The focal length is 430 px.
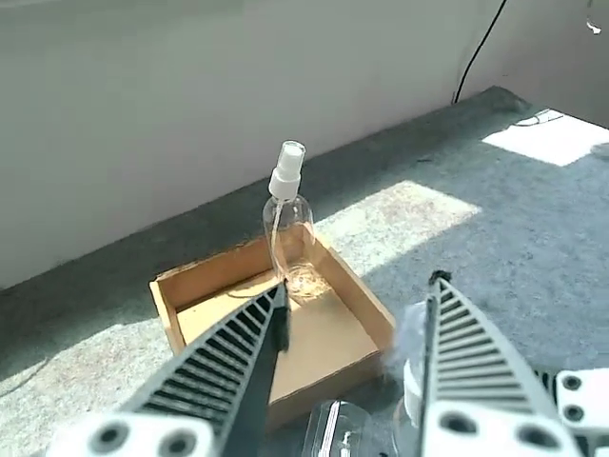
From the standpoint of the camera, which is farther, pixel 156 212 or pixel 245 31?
pixel 156 212

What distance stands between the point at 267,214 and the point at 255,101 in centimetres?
18.9

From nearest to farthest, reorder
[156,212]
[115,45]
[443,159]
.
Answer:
[115,45] < [156,212] < [443,159]

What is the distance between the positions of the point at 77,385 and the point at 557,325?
388 millimetres

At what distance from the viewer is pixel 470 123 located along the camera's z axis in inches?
24.08

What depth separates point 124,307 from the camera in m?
0.402

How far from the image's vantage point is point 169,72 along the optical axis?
16.44 inches

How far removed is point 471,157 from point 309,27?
0.254m

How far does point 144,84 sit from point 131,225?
0.506 ft

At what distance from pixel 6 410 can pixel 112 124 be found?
0.259 metres

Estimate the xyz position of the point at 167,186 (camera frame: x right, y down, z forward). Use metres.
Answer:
(-0.151, -0.047, 0.477)

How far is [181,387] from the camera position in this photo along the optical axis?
0.090 m

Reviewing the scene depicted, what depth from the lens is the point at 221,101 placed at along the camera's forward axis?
18.17 inches

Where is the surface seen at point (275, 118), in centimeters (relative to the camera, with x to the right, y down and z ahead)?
(-3.4, -13.0, 50.9)

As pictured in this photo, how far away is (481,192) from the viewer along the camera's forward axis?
487 mm

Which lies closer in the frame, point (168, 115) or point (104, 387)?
point (104, 387)

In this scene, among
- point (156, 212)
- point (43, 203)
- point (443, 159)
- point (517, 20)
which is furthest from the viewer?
point (517, 20)

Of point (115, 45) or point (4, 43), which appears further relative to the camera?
point (115, 45)

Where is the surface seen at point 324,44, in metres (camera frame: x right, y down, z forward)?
(0.024, -0.211, 0.493)

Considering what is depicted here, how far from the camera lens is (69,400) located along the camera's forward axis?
1.099 feet

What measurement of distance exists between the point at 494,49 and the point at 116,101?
55.1cm

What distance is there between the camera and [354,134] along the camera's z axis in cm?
59.3

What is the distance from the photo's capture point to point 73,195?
0.425m
